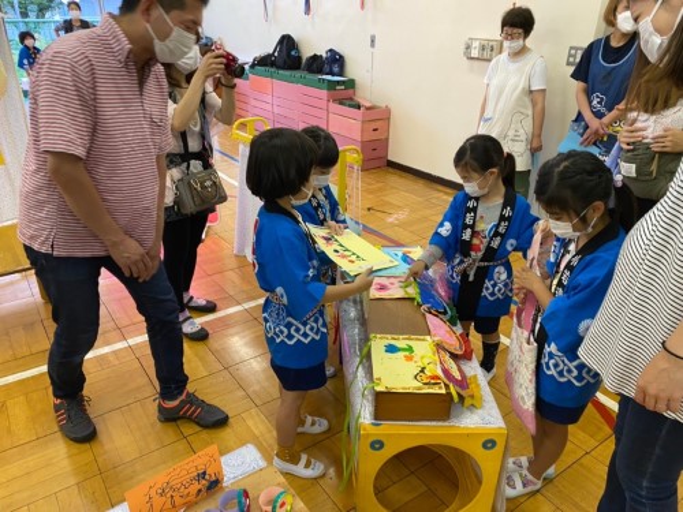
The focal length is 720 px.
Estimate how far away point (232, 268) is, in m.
4.225
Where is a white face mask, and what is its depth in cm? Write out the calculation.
Location: (172, 43)
Edge pixels: (159, 6), (180, 59)
Apparent size = √((180 − 159)² + (59 − 6)²) = 57 px
Real size ≈ 17.3 cm
Distance = focal length × real size ÷ apparent size = 720 × 17.3 ÷ 57 = 218.5 cm
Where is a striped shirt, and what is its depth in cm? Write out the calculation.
Location: (99, 137)
Edge pixels: (79, 254), (109, 17)
Apparent size = √((109 − 79)² + (254 − 17)²) = 239 px
Real size ≈ 72.6 cm
Distance = focal length × real size ÷ apparent size = 720 × 72.6 ÷ 239 = 218.7 cm
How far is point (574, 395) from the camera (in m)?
2.245
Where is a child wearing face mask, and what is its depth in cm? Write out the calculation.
Location: (293, 287)
Edge pixels: (279, 129), (306, 475)
Apparent size = √((306 − 279)² + (475 − 129)²) = 347 px
Real size ≈ 110.2 cm
Distance = focal length × real size ÷ apparent size = 720 × 110.2 ÷ 347 = 228.7 cm
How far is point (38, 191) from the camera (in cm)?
225.5
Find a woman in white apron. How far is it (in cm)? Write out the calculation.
Location: (517, 96)
Edge pixels: (515, 7), (518, 193)
Apparent size = √((518 − 515)² + (193 − 7)²) = 186 px
Real size ≈ 118.9 cm
Distance = focal length × real size ÷ apparent size = 720 × 118.9 ÷ 186 = 460.3 cm
